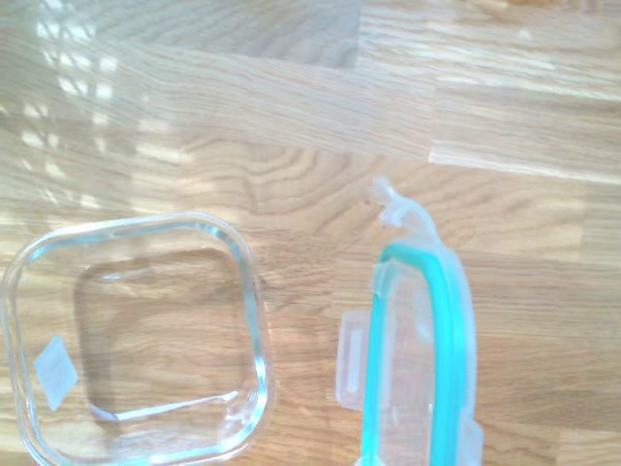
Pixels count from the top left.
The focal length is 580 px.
[request] Depth to point (102, 34), please. Tell me briefly.
[reply] Its depth is about 14 in.
[request] What's the depth of point (199, 241) in this frame? Tell me briefly.
[reply] I'd say 14 in.
[request] how far away is point (118, 53) from the camera in this shot
Tell me briefly.
[reply] Point (118, 53) sits about 14 in away.
